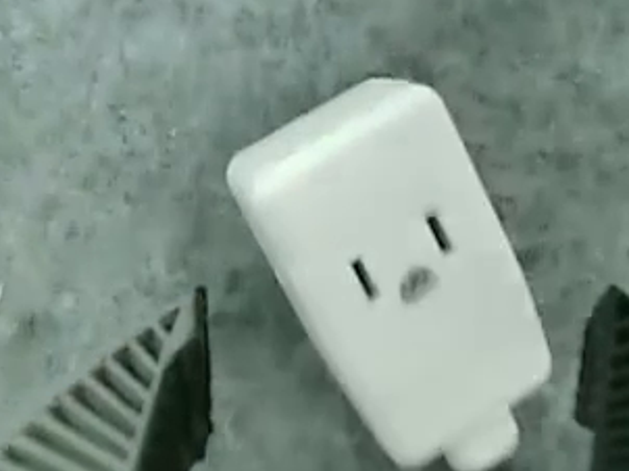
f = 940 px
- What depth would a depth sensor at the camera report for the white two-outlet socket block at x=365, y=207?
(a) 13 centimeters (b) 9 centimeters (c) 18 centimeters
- (a) 13 centimeters
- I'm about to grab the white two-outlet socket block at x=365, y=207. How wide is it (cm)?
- 3 centimeters
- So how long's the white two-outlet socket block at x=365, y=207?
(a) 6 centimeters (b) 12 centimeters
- (a) 6 centimeters
